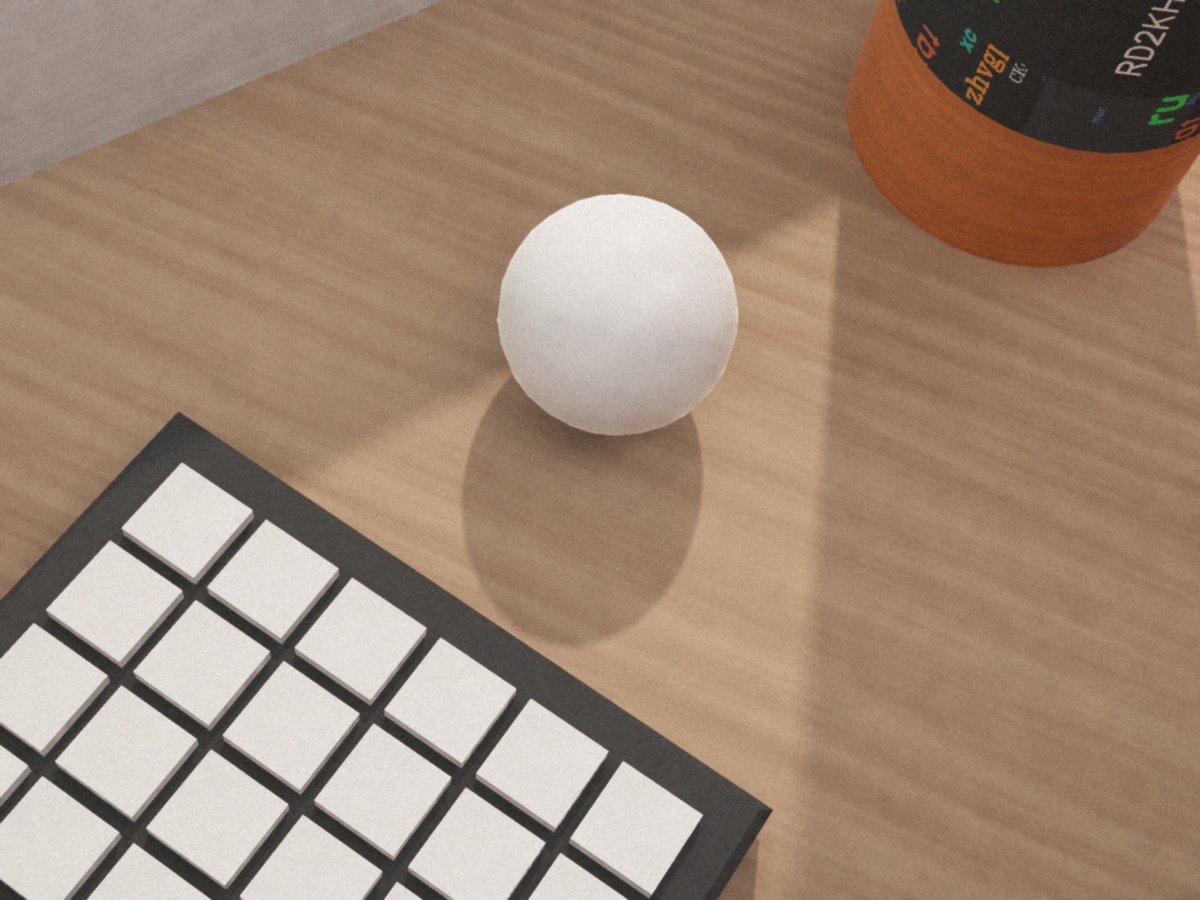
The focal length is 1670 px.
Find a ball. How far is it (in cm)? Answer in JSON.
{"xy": [617, 315], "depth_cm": 29.4}
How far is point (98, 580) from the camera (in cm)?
28.7
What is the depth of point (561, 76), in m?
0.371
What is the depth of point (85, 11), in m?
0.317
